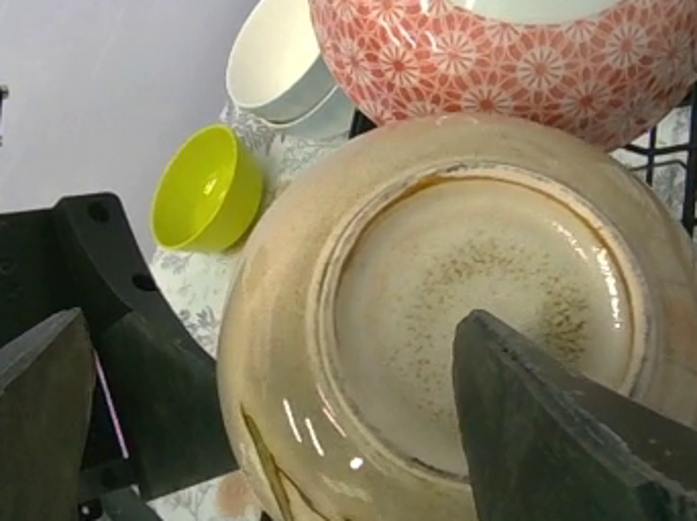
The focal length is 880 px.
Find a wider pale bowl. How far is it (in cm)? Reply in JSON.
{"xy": [461, 214], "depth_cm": 17.0}
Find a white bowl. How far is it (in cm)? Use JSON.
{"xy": [276, 68], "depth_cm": 65.2}
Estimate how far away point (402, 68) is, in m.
0.222
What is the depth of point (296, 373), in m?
0.168
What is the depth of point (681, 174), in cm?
45.7
